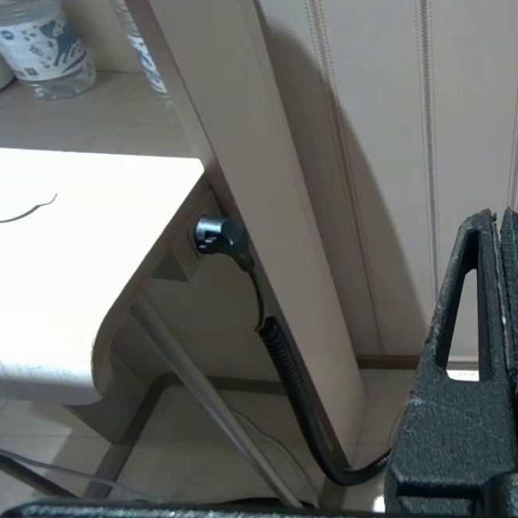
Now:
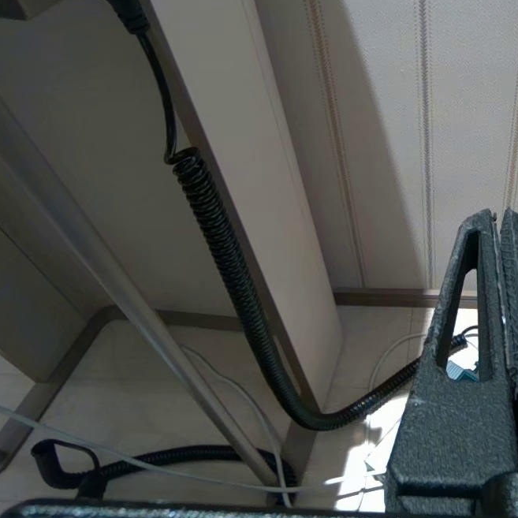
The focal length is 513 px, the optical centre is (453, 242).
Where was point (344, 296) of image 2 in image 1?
[365, 362]
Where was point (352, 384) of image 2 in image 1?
[375, 441]
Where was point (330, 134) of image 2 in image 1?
[356, 248]
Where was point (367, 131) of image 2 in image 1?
[386, 246]
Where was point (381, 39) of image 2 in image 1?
[397, 188]
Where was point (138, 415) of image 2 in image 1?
[198, 472]
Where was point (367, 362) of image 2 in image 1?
[388, 420]
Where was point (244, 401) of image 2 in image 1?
[286, 458]
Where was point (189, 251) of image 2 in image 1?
[239, 336]
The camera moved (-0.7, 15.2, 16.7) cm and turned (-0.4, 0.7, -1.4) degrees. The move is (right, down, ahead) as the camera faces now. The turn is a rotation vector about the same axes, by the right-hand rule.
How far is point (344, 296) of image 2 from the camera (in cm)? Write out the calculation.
Same point in image 1: (365, 362)
Lens distortion: small
With the camera's turn undone = (365, 362) rotated by (0.4, -0.7, 1.4) degrees = (356, 356)
Shift in y = 356 − 296 = 60 px
Pixels from centre = 356 − 242 = 114 px
Depth = (focal length × move down − pixels from centre × move ahead) ÷ shift = (513 × 15.2 − 114 × 16.7) ÷ 60 = (7797.6 − 1903.8) ÷ 60 = 5893.8 ÷ 60 = 98.2 cm
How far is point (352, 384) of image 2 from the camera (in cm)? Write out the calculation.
Same point in image 1: (375, 441)
Lens distortion: small
With the camera's turn undone = (375, 441) rotated by (0.4, -0.7, 1.4) degrees = (364, 435)
Shift in y = 435 − 384 = 51 px
Pixels from centre = 435 − 242 = 193 px
Depth = (focal length × move down − pixels from centre × move ahead) ÷ shift = (513 × 15.2 − 193 × 16.7) ÷ 51 = (7797.6 − 3223.1) ÷ 51 = 4574.5 ÷ 51 = 89.7 cm
